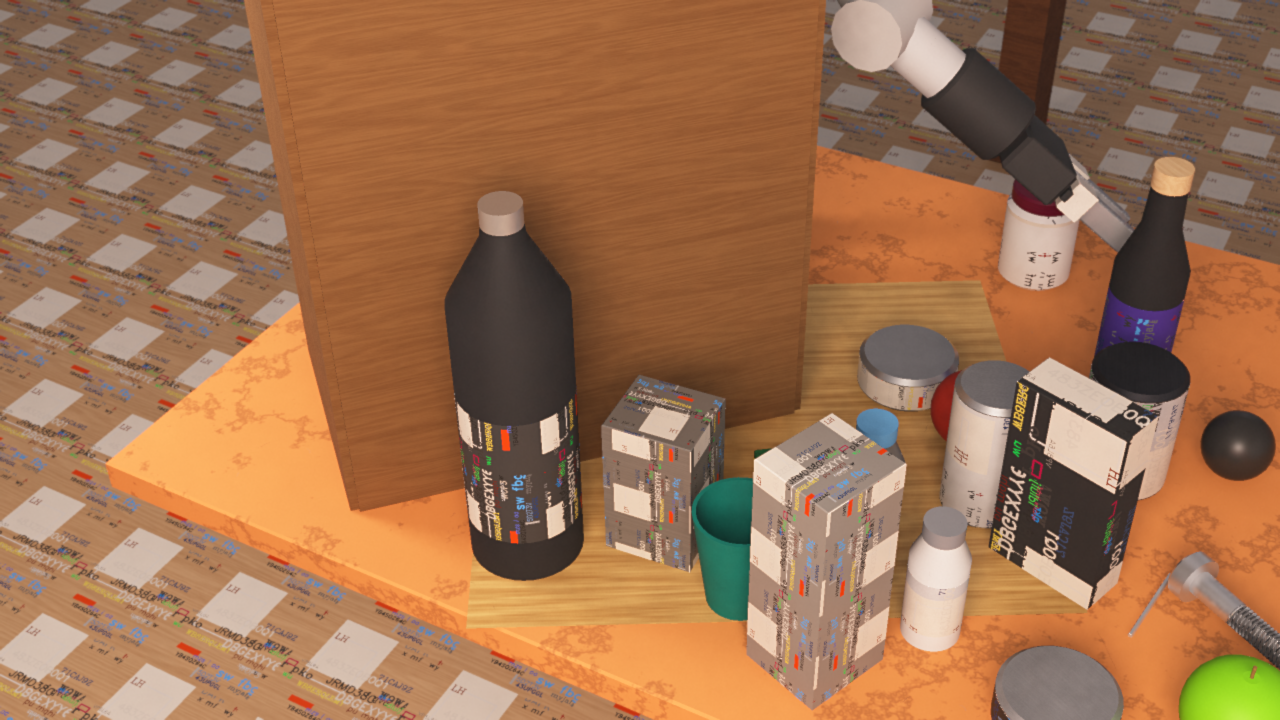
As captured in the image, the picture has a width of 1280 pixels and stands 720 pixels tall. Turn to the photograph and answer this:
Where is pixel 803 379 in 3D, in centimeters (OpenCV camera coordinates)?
(14.3, 1.7, 139.0)

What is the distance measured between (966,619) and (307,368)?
2.026 ft

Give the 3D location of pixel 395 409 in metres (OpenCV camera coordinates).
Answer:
(-0.187, 0.038, 1.216)

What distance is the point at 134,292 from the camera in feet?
8.524

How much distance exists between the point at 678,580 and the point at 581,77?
0.384m

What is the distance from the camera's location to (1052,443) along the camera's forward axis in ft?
3.684

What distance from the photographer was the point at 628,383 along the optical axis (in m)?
1.275

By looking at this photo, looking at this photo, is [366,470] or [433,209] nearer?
[433,209]

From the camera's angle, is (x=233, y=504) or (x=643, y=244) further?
(x=233, y=504)

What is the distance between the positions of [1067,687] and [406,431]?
0.524 meters

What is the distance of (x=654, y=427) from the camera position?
1152 mm

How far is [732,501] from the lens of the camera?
117.1 centimetres

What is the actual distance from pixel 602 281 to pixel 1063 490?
372mm

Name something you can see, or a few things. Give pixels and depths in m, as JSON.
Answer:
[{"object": "ball", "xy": [1238, 445], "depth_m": 1.245}]

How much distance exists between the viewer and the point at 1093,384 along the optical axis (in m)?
1.117

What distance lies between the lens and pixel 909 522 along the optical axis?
124.8cm

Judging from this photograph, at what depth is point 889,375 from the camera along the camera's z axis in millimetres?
1337

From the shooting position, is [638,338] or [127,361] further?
[127,361]
